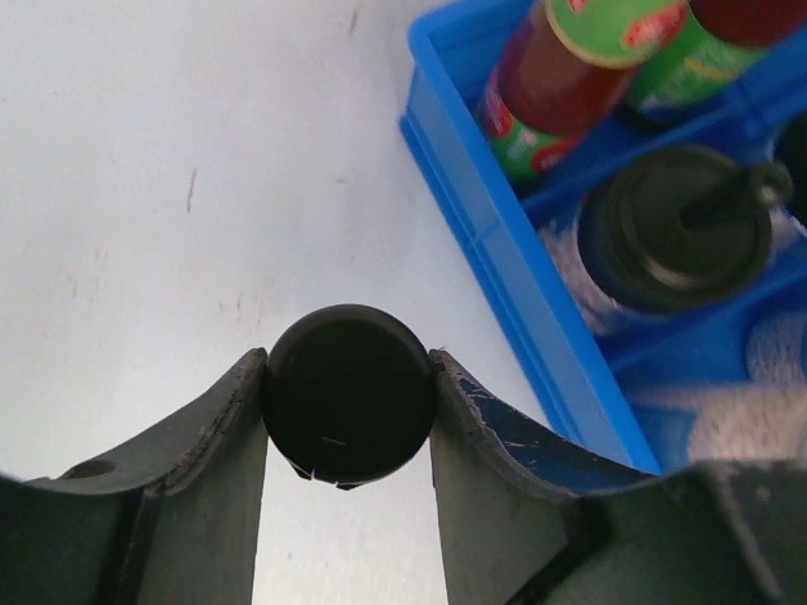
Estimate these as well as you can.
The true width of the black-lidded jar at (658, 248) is 5.8 cm.
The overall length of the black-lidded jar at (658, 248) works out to 8.4 cm.
